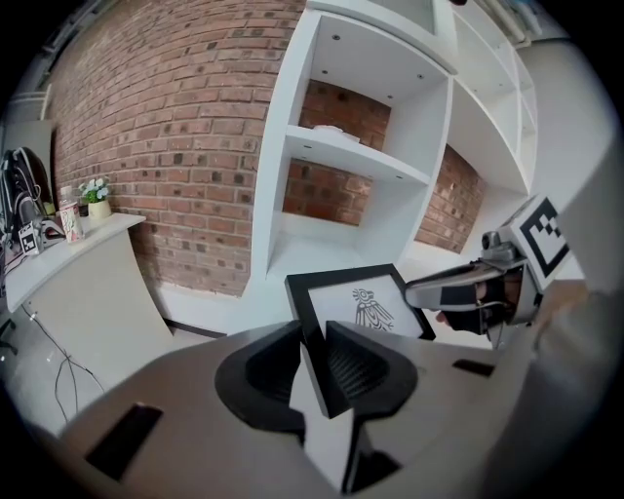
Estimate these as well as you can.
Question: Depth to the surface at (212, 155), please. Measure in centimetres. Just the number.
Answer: 39.9

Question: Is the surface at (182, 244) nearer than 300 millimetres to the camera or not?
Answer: Nope

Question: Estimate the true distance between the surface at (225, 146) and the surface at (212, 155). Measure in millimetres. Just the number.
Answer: 59

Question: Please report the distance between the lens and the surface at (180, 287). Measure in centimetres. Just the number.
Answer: 63.5

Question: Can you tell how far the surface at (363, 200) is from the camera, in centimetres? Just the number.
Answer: 52.6

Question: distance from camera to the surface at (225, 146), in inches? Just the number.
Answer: 15.5

